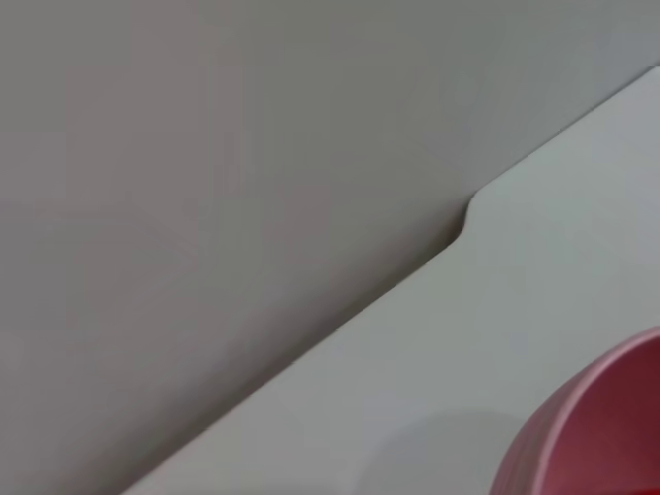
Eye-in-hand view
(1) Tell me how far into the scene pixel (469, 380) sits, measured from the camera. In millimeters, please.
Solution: 370 mm
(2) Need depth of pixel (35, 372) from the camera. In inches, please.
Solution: 11.2 in
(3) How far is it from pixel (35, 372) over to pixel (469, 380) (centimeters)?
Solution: 23.2 cm
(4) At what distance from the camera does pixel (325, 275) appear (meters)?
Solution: 0.404 m
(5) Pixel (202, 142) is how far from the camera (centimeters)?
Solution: 27.5 cm
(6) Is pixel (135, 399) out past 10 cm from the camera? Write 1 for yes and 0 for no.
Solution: 1
